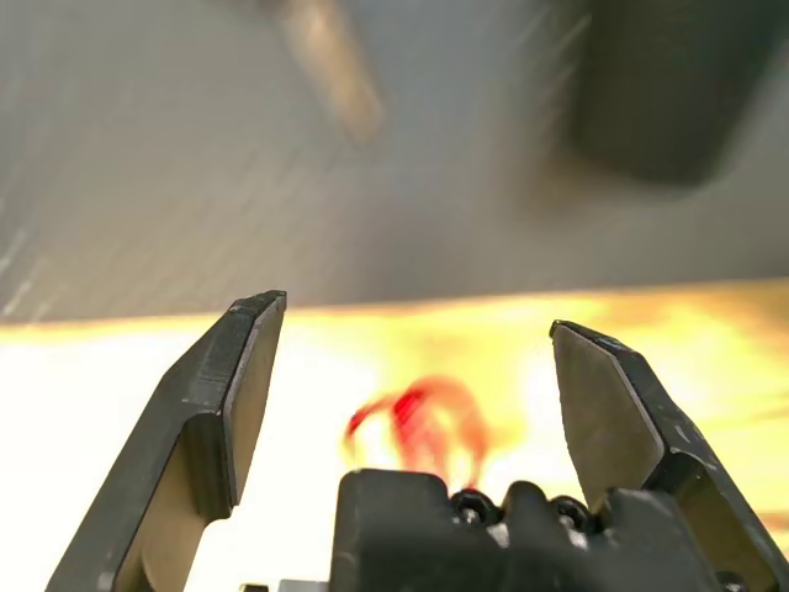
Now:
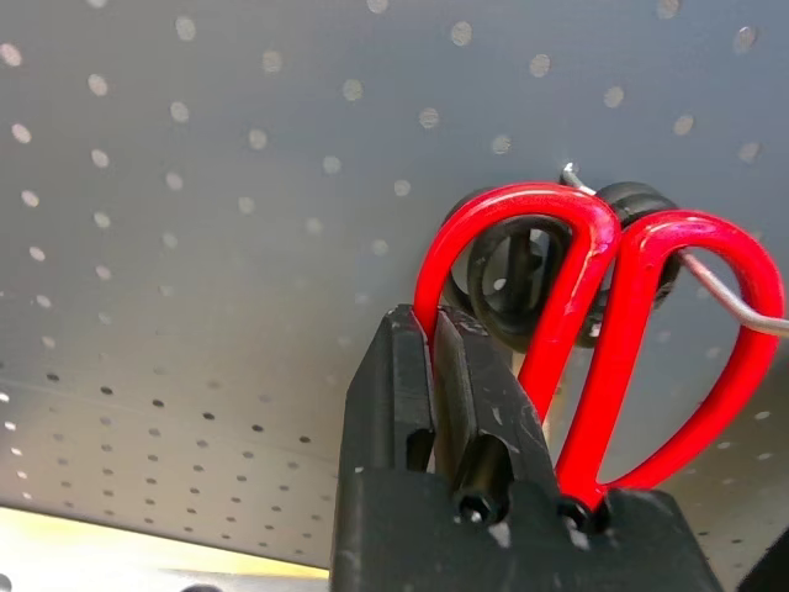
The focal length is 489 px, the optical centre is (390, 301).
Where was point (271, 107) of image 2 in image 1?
out of view
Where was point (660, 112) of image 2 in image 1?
out of view
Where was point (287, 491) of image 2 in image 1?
[207, 238]
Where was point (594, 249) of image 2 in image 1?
out of view
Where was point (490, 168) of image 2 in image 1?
out of view
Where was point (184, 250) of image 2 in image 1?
out of view
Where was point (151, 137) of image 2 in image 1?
out of view
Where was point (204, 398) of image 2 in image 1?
[73, 156]
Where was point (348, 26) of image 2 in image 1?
out of view
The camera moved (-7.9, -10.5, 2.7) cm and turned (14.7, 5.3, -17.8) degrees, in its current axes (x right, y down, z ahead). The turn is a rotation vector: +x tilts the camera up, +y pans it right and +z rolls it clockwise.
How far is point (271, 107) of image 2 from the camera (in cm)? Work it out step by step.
Same point in image 1: out of view, so can't triangulate
Depth ≈ 14.3 cm
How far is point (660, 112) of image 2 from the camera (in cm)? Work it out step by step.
Same point in image 1: out of view, so can't triangulate
Depth ≈ 14.2 cm
